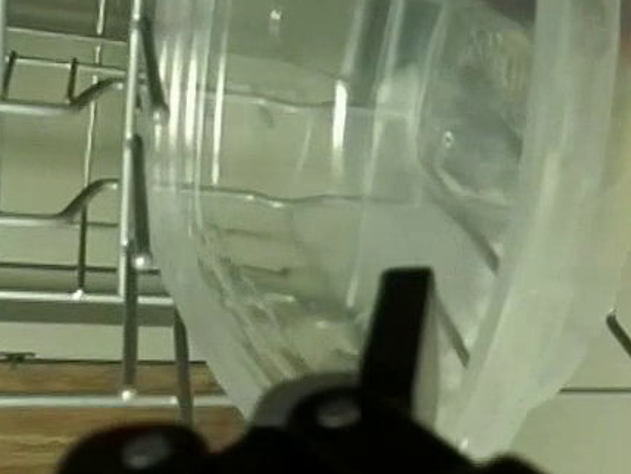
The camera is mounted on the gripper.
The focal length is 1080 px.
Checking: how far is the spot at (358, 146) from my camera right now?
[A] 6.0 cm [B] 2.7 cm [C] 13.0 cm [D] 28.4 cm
D
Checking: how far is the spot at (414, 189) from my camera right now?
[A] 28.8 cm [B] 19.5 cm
A
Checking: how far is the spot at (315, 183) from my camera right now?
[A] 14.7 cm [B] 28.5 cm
B
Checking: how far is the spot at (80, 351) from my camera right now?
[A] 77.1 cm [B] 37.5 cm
A
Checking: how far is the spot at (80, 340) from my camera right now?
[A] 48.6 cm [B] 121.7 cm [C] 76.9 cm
C
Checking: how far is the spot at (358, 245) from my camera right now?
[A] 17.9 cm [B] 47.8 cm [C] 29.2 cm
C
